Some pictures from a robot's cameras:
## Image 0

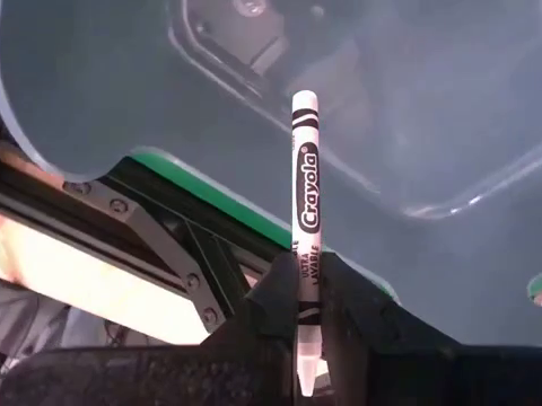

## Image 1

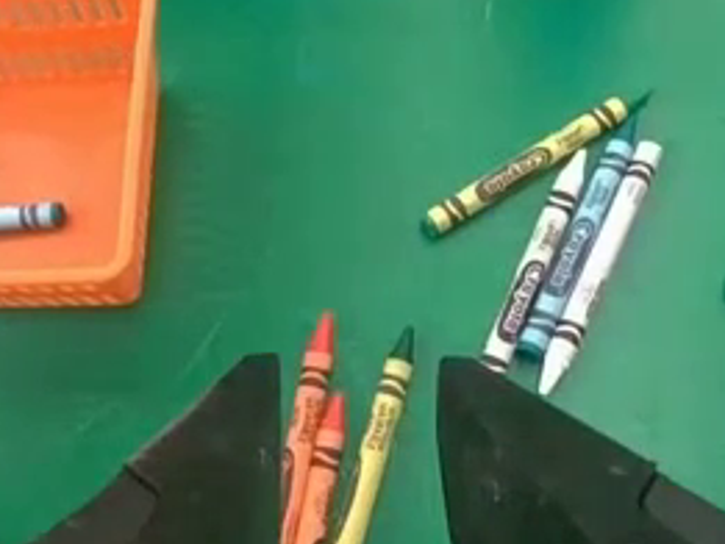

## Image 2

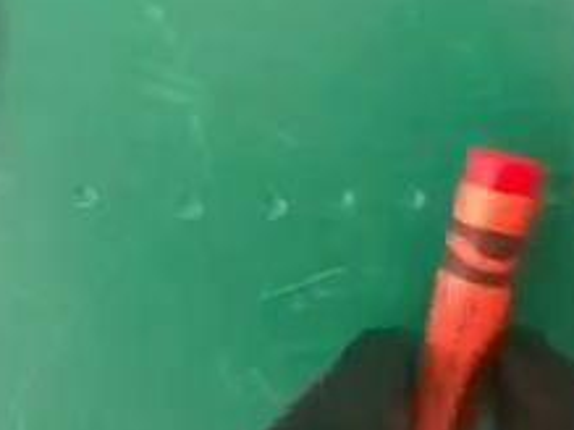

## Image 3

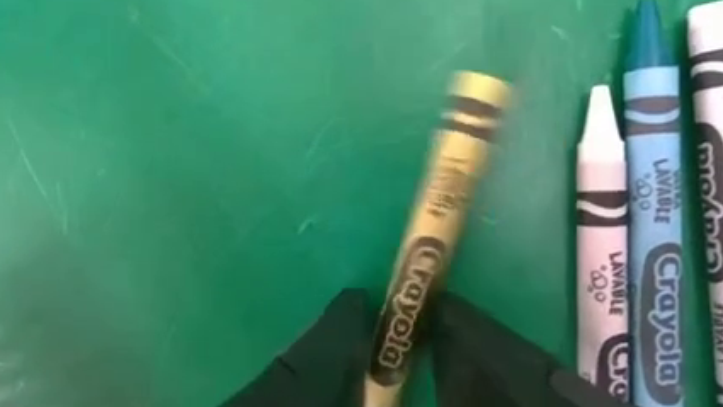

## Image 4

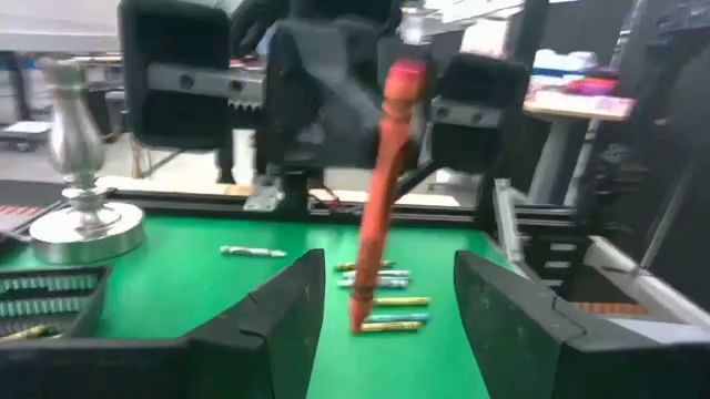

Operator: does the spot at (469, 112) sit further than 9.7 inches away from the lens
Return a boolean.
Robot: false
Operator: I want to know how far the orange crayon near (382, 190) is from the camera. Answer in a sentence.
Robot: The orange crayon near (382, 190) appears at a camera distance of 4.0 inches.
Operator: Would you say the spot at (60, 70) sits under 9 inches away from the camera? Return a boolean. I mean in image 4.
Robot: false
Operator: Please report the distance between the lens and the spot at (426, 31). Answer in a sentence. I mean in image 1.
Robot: The estimated depth of the spot at (426, 31) from the camera is 13.2 inches.
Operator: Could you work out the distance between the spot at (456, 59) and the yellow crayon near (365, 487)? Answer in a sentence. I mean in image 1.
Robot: The distance from the spot at (456, 59) to the yellow crayon near (365, 487) is 6.2 inches.
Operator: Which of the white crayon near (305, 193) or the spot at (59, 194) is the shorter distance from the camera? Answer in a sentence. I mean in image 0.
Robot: When the white crayon near (305, 193) and the spot at (59, 194) are compared by distance to the camera, the closer is the white crayon near (305, 193).
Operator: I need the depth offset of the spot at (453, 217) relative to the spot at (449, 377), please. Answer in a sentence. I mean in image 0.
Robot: The front-to-back separation from the spot at (449, 377) back to the spot at (453, 217) is 6.7 inches.
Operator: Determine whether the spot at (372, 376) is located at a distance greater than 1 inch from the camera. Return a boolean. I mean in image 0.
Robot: true
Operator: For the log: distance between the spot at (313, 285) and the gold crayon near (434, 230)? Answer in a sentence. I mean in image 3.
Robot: The vector from the spot at (313, 285) to the gold crayon near (434, 230) has a length of 1.0 inches.
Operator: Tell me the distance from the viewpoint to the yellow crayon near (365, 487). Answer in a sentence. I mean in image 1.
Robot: The yellow crayon near (365, 487) sits 10.7 inches from the camera.
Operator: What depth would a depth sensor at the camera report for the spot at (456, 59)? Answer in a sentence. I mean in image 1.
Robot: The camera is separated from the spot at (456, 59) by 13.0 inches.
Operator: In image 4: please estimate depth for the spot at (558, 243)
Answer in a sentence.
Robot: The camera depth at the spot at (558, 243) is 27.7 inches.
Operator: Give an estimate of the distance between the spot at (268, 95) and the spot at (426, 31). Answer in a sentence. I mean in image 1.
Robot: Taking depth into account, the spot at (268, 95) and the spot at (426, 31) are 2.5 inches apart.
